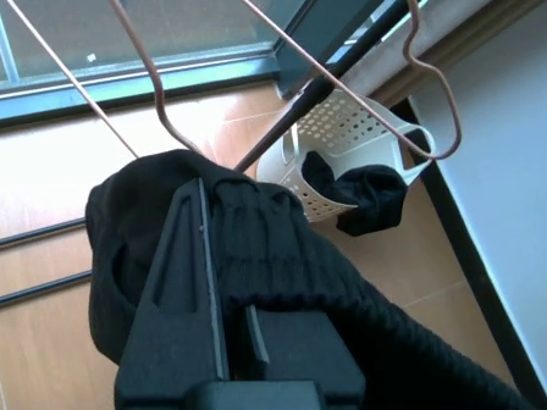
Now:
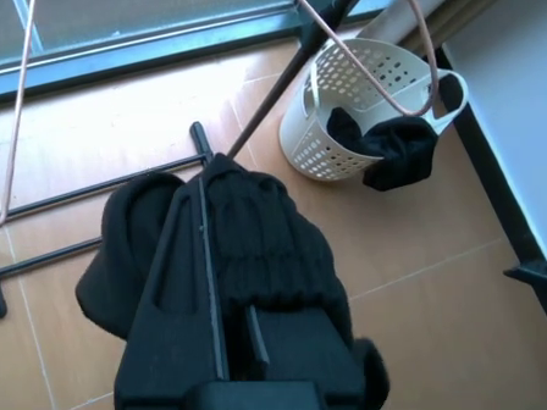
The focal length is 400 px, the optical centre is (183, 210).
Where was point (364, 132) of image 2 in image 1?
[337, 177]
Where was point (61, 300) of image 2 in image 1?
[29, 341]
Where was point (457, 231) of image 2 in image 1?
[422, 274]
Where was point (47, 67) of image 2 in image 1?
[24, 99]
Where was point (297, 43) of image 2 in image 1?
[274, 87]
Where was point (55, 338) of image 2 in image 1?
[21, 382]
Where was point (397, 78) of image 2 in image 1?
[369, 128]
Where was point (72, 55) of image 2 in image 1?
[51, 88]
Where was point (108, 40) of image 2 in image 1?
[88, 75]
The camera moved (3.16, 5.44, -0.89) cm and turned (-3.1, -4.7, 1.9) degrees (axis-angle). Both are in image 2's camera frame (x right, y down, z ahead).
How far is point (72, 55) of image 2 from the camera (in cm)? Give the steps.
Same point in image 1: (51, 88)
Lens distortion: small
With the camera's turn undone = (51, 88) rotated by (3.1, 4.7, -1.9) degrees = (80, 71)
Parallax in y = 71 - 55 = 16 px
Pixels from centre = 71 - 210 = -139 px
Depth = (focal length * move down - pixels from centre * move ahead) / parallax = (400 * 5.44 - (-139) * (-0.89)) / 16 = (2176 - 123.71) / 16 = 2052.29 / 16 = 128.3 cm
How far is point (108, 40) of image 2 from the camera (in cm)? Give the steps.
Same point in image 1: (88, 75)
Lens distortion: small
With the camera's turn undone = (88, 75) rotated by (3.1, 4.7, -1.9) degrees = (116, 56)
Parallax in y = 56 - 40 = 16 px
Pixels from centre = 56 - 210 = -154 px
Depth = (focal length * move down - pixels from centre * move ahead) / parallax = (400 * 5.44 - (-154) * (-0.89)) / 16 = (2176 - 137.06) / 16 = 2038.94 / 16 = 127.4 cm
